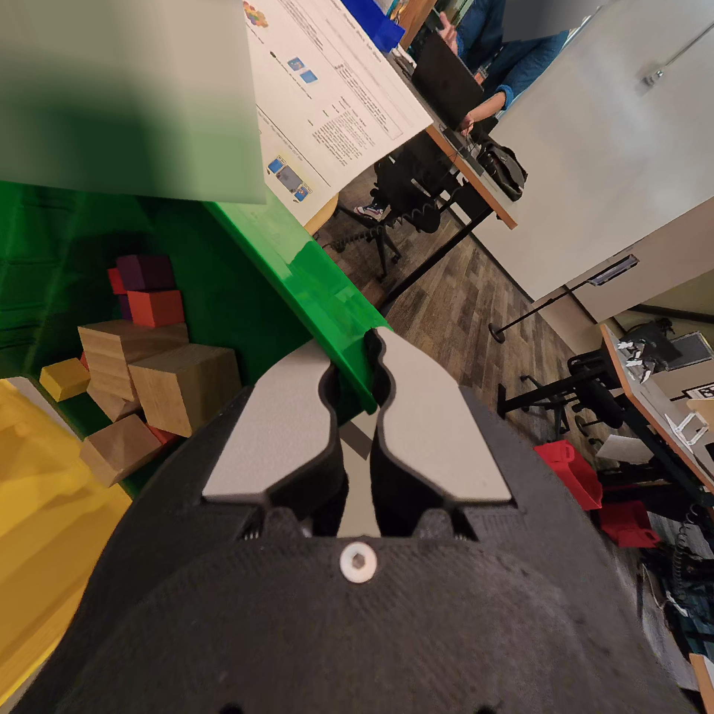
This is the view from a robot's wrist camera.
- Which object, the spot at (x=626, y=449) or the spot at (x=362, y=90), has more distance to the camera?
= spot at (x=626, y=449)
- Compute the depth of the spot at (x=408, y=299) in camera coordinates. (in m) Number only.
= 2.41
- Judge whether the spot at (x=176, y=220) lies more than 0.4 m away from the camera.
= No
